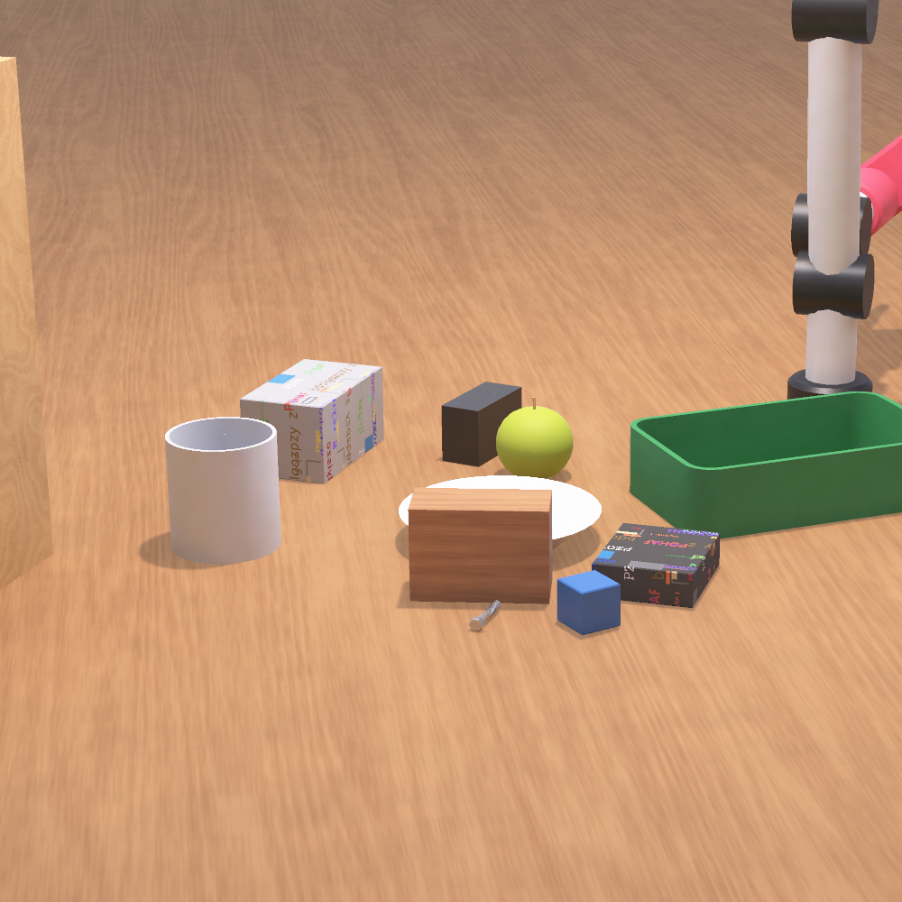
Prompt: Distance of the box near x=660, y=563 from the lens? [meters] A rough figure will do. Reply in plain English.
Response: The box near x=660, y=563 lies at roughly 1.6 meters from the camera.

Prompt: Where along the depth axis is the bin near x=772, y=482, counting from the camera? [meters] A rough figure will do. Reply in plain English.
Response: From the lens, the bin near x=772, y=482 is about 1.8 meters away.

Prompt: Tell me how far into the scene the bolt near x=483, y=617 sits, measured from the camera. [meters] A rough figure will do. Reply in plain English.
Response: The bolt near x=483, y=617 appears at a camera distance of 1.6 meters.

